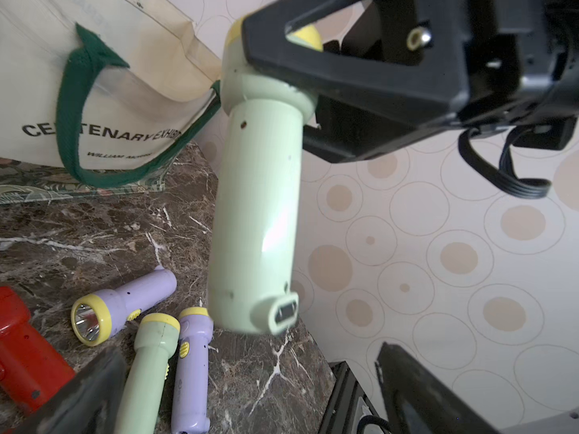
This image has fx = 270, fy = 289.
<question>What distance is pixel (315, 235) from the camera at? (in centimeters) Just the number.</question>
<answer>67.5</answer>
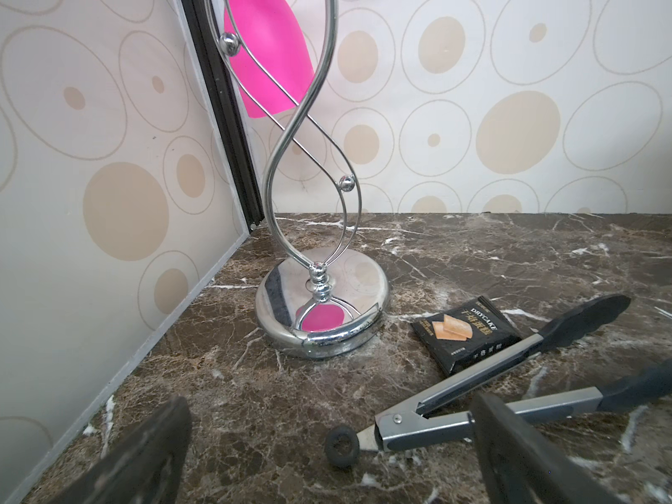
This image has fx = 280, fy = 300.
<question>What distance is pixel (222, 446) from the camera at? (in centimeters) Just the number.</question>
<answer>20.0</answer>
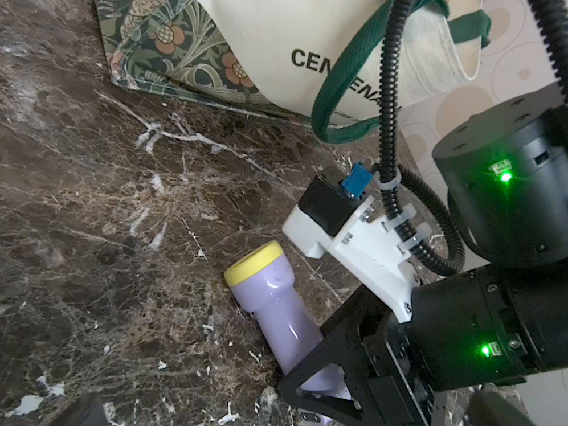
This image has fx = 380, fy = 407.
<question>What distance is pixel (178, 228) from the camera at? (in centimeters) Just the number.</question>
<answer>27.8</answer>
